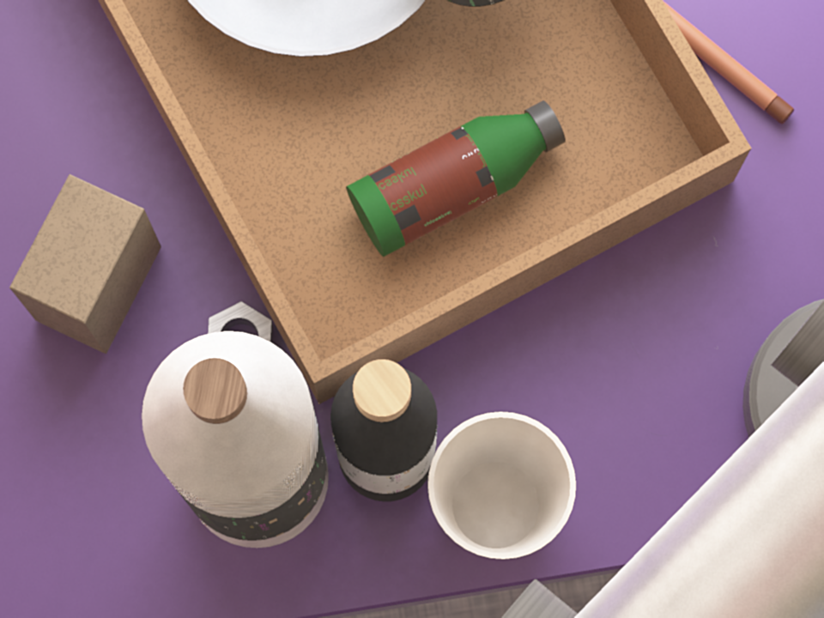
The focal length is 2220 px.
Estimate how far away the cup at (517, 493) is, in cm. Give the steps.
Physical span ≈ 8.4 cm
Opposite edges: (436, 452), (567, 518)
Span in the image = √((567 - 436)² + (518 - 452)²) = 147 px
Depth = focal length × physical span / span in the image = 2220 × 8.4 / 147 = 126.9 cm
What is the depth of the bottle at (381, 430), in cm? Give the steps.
Physical span ≈ 5.8 cm
Opposite edges: (332, 430), (436, 430)
Span in the image = 436 - 332 = 104 px
Depth = focal length × physical span / span in the image = 2220 × 5.8 / 104 = 123.8 cm
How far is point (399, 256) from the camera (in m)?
1.399
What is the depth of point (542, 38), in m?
1.430
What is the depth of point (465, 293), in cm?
132.0
